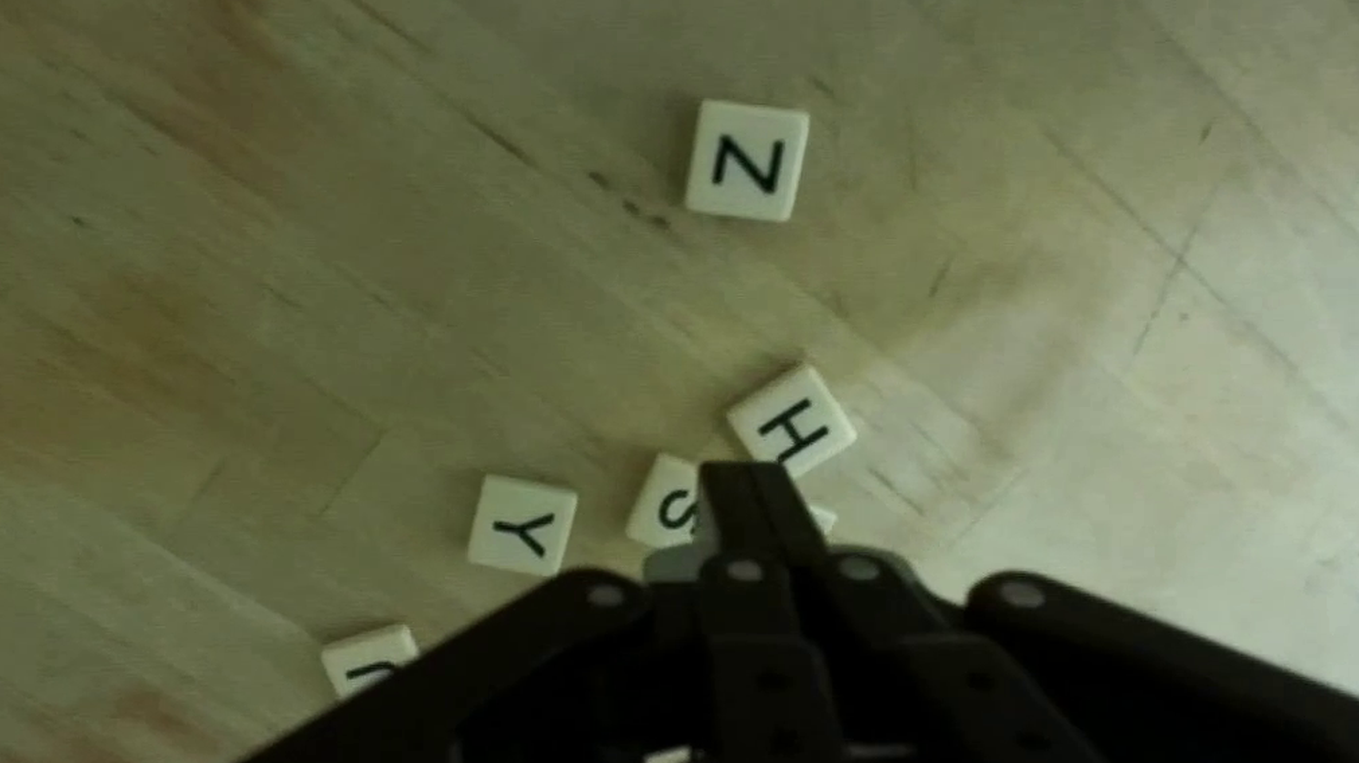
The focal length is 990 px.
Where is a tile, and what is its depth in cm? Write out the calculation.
Location: (746, 157)
Endpoints: (740, 216), (754, 107)
Size in pixels = sqrt((754 - 740)^2 + (216 - 107)^2) = 110 px
Physical size ≈ 1.8 cm
Distance from the camera = focal length * physical size / size in pixels = 990 * 1.8 / 110 = 16.2 cm
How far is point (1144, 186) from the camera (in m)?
0.180
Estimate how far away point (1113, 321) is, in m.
0.189
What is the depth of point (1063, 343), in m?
0.190
